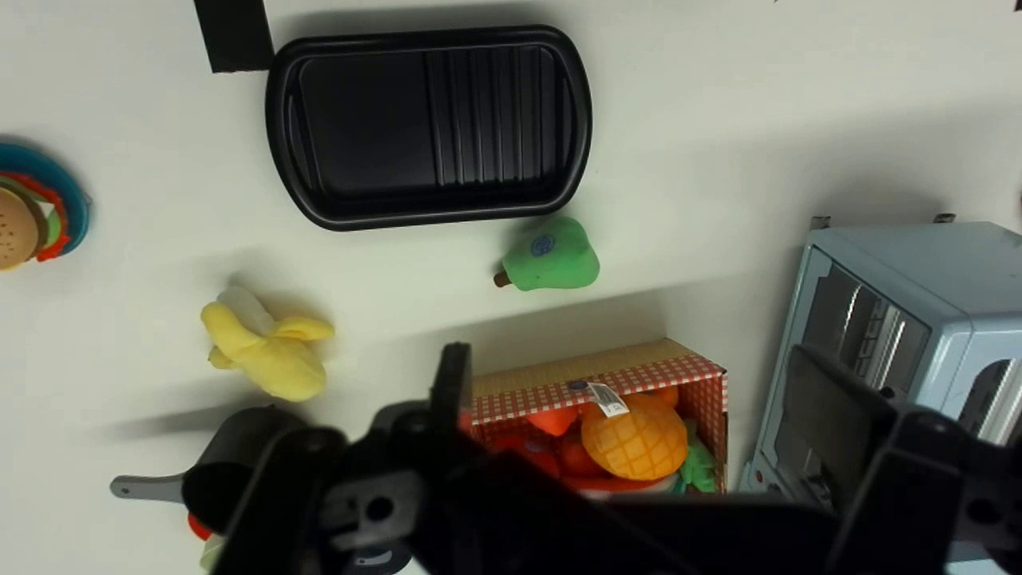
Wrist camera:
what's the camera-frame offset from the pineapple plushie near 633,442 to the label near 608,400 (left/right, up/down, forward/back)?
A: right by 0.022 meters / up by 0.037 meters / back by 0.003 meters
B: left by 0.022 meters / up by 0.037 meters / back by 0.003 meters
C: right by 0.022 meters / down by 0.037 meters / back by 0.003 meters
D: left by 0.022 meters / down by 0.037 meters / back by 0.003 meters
B
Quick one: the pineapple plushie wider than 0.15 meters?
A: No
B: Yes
A
